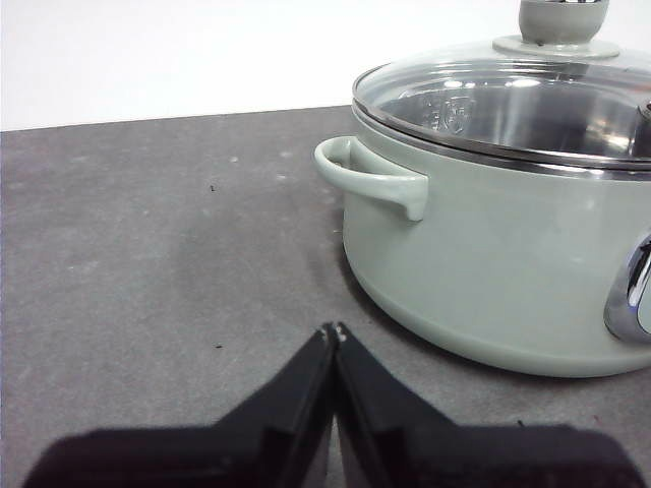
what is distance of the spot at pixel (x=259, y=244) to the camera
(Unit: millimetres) 406
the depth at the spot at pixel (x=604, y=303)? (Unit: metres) 0.217
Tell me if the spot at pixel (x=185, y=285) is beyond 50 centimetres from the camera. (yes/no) No.
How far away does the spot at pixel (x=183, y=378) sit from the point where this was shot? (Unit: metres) 0.276
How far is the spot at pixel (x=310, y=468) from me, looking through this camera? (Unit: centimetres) 9.4
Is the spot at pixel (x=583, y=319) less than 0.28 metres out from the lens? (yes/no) Yes.
